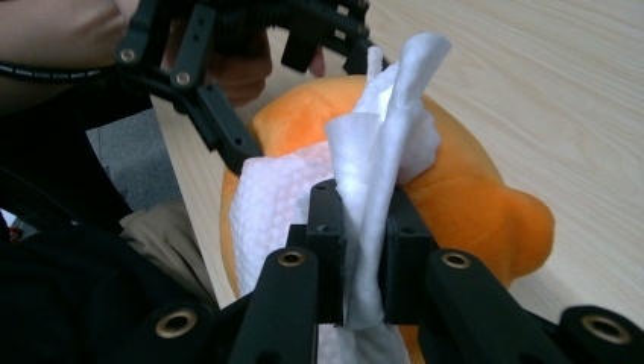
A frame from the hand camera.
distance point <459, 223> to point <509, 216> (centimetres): 3.1
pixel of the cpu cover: cpu cover not found
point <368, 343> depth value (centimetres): 8.1
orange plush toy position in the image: <471, 197>
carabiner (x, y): carabiner not visible
